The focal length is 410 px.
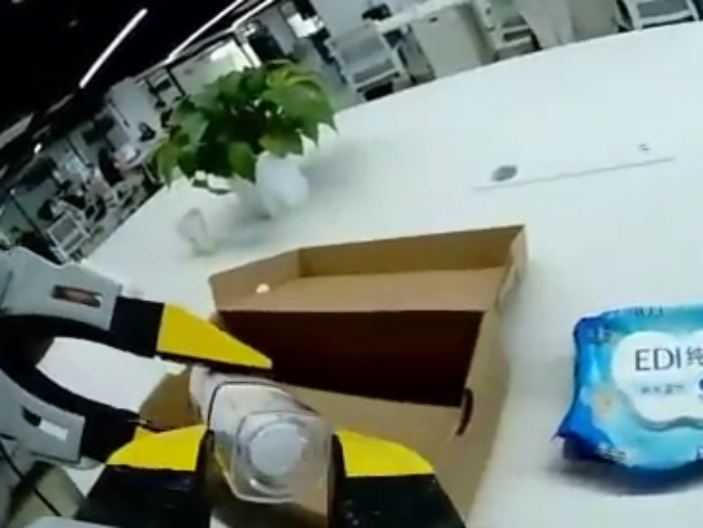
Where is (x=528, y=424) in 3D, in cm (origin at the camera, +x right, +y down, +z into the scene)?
(13.6, 11.8, 26.9)

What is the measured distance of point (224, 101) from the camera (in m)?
0.65

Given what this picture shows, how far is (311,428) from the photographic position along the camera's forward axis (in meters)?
0.11

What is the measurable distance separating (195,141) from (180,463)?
616mm

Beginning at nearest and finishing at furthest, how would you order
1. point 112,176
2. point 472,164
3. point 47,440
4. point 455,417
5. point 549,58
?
point 47,440
point 455,417
point 472,164
point 549,58
point 112,176

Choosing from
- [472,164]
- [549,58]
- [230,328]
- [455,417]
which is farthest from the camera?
[549,58]

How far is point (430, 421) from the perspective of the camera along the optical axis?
31.0 cm

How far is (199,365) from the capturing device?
0.15 metres

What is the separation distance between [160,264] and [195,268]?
19.2 centimetres

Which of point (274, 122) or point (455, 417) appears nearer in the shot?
point (455, 417)

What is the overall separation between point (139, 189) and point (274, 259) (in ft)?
17.04

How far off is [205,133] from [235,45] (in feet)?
18.33

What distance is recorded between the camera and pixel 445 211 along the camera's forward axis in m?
0.54

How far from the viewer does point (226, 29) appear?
5.05 meters

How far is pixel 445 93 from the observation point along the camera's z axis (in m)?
0.93

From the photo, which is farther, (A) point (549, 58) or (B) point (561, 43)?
(B) point (561, 43)

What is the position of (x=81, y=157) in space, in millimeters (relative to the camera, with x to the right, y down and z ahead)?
(-3924, -1579, 4924)

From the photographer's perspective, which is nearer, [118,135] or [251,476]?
[251,476]

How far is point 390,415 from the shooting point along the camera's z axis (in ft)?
1.09

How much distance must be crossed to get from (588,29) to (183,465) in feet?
10.28

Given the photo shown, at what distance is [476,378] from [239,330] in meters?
0.27

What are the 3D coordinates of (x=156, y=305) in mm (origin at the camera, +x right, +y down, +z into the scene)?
(-78, 18, 152)

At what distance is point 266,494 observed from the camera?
9.9 cm
